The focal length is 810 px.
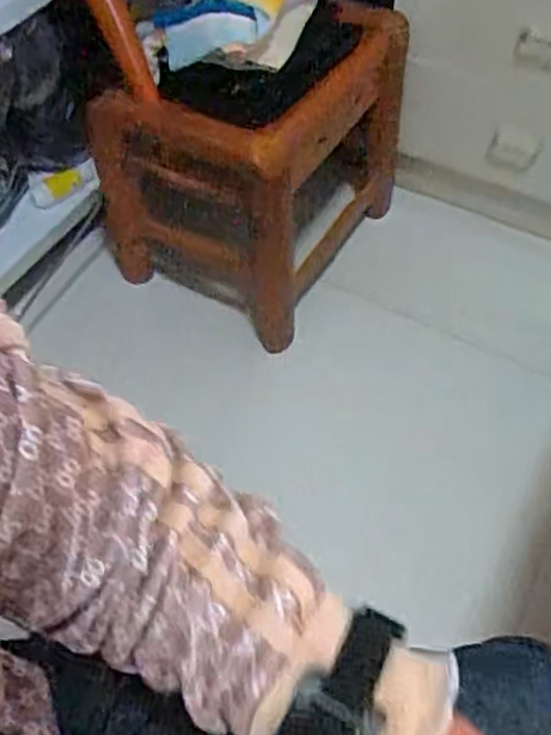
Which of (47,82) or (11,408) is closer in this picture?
(11,408)

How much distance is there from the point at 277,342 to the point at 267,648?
2.846 feet

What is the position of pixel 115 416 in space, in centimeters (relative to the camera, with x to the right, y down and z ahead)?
(-6.5, 2.0, 32.9)

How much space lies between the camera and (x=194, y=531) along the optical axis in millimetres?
346

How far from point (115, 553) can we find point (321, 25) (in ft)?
2.83

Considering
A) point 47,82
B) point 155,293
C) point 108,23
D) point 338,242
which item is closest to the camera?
point 108,23

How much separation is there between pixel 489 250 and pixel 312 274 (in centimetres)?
28.9

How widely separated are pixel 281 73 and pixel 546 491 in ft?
2.06

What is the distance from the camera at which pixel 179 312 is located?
47.73 inches

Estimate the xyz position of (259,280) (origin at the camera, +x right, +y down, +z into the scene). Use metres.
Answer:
(-0.024, -0.123, 1.120)

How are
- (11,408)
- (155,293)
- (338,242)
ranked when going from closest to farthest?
(11,408) < (155,293) < (338,242)

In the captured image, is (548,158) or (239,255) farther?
(548,158)

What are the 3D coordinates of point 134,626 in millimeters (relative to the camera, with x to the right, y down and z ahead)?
(-58, 104, 335)

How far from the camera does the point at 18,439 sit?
0.27m

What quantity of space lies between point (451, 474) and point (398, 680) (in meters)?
0.82

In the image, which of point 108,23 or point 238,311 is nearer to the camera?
point 108,23

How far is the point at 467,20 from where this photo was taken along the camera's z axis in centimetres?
105.7

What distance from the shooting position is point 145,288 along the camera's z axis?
1212 mm

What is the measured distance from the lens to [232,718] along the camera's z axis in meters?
0.34

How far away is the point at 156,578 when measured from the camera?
327mm

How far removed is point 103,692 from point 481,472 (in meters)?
0.80

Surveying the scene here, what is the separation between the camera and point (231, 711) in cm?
34.2

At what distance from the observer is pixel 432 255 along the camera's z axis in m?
1.31
